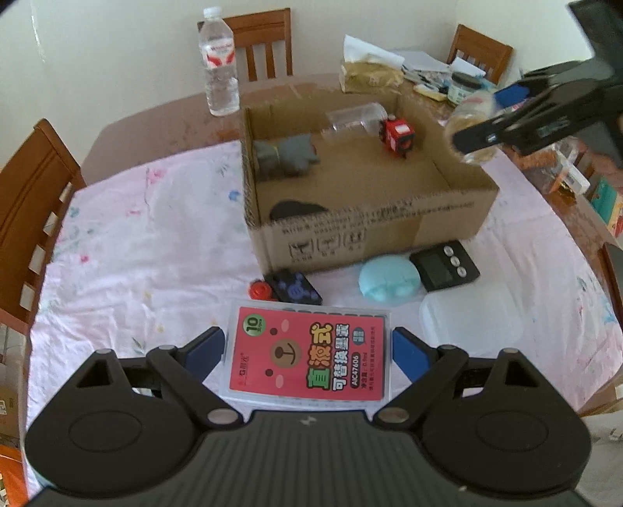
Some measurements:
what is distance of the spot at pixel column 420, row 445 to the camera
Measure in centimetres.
4.8

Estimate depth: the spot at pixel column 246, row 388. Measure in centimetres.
13.1

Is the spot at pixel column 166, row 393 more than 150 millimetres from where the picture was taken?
No.

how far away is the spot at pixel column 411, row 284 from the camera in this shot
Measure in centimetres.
25.2

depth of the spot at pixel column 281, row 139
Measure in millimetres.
408

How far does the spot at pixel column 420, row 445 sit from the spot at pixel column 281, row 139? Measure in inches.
16.9

